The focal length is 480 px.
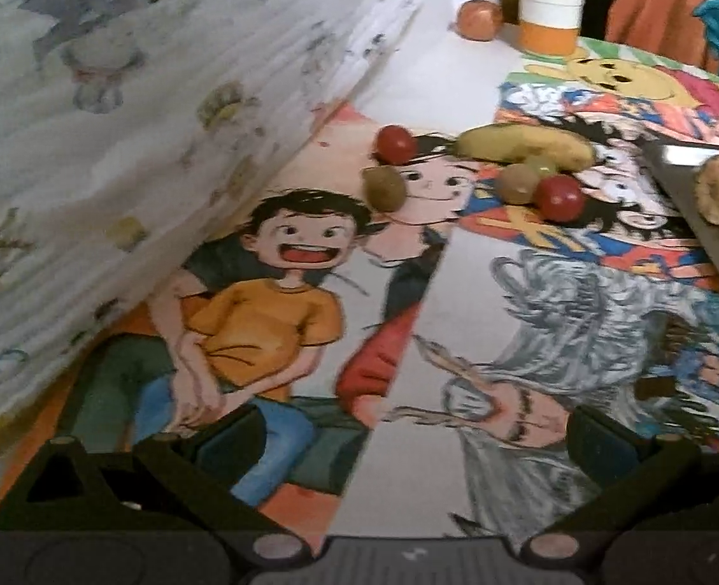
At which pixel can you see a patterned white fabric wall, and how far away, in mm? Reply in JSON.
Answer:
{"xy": [125, 108], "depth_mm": 170}

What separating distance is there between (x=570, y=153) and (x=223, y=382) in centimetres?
27.1

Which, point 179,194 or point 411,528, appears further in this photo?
point 179,194

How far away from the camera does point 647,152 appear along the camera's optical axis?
323 mm

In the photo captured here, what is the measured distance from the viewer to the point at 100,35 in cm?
14.5

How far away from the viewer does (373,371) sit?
8.25 inches

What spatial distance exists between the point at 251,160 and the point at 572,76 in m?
0.418

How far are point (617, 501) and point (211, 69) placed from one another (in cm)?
23.3

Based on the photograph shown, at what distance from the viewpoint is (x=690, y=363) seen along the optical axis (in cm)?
18.8

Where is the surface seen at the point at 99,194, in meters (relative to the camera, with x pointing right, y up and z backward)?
(-0.108, 0.040, -0.171)

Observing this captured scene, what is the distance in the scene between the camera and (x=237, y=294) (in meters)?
0.247

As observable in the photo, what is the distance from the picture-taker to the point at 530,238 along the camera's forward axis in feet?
0.859

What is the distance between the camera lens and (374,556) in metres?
0.056

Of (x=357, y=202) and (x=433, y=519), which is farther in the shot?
(x=357, y=202)

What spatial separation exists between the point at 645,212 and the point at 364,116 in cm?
24.0

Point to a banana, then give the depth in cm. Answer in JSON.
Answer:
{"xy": [523, 144], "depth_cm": 31.4}

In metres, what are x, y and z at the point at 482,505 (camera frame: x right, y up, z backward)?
(0.044, -0.079, -0.157)

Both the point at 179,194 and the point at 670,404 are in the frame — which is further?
the point at 179,194

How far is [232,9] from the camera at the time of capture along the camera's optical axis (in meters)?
0.202
